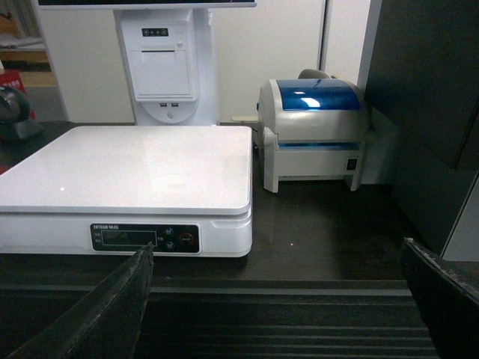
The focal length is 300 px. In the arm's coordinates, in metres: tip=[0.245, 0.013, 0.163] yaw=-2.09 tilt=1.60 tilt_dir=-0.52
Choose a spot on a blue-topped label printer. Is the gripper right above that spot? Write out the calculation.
Blue-topped label printer: at (313, 119)
Spot straight below the gripper: below the image
Gap right in the image ≈ 0.091 m
Gap up in the image ≈ 0.394 m
Image right, in the arm's axes = (cos(yaw), sin(yaw)) = (cos(-2.09), sin(-2.09)) = (-0.496, -0.868)
Image up, in the arm's axes = (-sin(yaw), cos(yaw)) = (0.868, -0.496)
Move = gap right × image right + gap up × image up = 0.091 × (-0.496, -0.868) + 0.394 × (0.868, -0.496) = (0.297, -0.274) m
New position = tip + move = (0.245, 0.013) + (0.297, -0.274) = (0.542, -0.261) m
Length of the move = √(0.297² + (-0.274)²) = 0.404 m
Lined up (within 0.02 m)? 0.404 ≥ 0.02, so no
